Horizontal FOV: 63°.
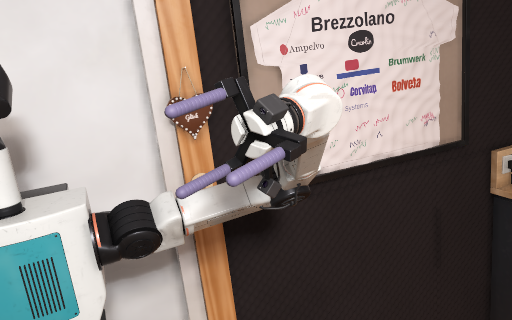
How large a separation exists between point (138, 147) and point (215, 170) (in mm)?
858

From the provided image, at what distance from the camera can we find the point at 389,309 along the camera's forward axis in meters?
1.878

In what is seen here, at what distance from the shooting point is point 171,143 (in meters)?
1.372

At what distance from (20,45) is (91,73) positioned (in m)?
0.201

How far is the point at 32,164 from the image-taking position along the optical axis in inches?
49.87

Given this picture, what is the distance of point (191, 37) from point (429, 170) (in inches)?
46.17

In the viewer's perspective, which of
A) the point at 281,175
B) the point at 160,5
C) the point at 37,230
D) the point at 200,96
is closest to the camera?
the point at 200,96

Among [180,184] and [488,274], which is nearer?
[180,184]

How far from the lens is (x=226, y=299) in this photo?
60.62 inches

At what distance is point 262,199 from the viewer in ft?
3.224

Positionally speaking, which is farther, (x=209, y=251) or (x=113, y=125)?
(x=209, y=251)

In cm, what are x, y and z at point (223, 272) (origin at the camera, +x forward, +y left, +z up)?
(151.4, 11.9, -41.1)

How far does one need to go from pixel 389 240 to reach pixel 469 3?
40.81 inches

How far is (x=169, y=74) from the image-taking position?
1.308m

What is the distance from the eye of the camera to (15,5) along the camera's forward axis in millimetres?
1174

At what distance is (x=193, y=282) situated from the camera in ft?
4.913

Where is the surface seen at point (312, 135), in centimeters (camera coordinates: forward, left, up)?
(66.4, -9.1, 3.9)

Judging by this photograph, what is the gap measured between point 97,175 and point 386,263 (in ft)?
4.142

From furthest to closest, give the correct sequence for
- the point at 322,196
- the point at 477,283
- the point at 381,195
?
the point at 477,283 → the point at 381,195 → the point at 322,196

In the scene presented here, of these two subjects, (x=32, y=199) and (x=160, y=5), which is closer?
(x=32, y=199)

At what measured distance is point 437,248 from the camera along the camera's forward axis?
1928mm

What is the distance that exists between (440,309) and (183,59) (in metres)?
1.687

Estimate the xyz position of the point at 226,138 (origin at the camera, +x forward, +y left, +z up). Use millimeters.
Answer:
(1428, 102, 74)
